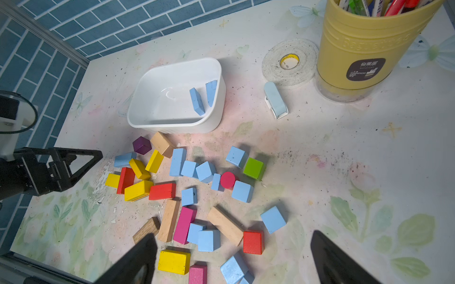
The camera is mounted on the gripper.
Out of the blue cube at (274, 221) and the white tub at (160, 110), the TCP is closer to the blue cube.
Measured sideways from the fingers, the position of the bare-wood block at (218, 219) is 2 centimeters left.
